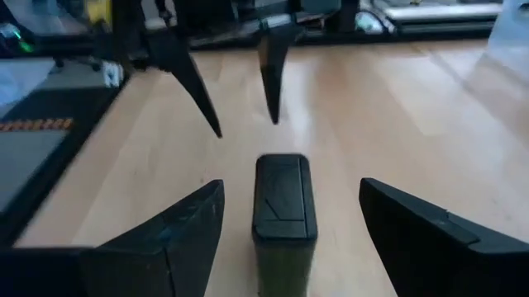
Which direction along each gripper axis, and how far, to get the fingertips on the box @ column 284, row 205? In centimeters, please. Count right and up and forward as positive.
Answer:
(-0.1, -1.4, 1.2)
